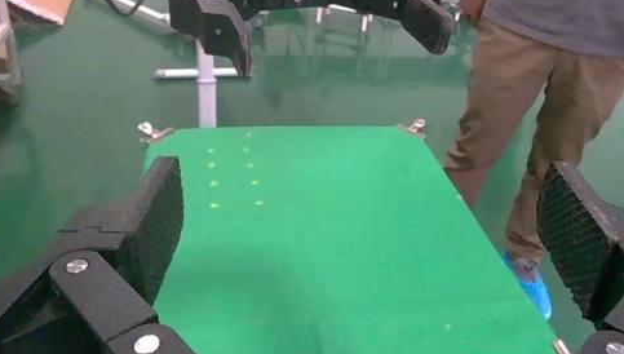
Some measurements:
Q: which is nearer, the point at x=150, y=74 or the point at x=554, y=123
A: The point at x=554, y=123
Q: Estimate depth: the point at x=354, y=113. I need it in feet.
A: 9 ft
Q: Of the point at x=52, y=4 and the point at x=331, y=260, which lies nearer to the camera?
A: The point at x=331, y=260
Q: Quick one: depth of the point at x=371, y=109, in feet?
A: 9 ft
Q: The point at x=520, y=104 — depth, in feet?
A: 5 ft
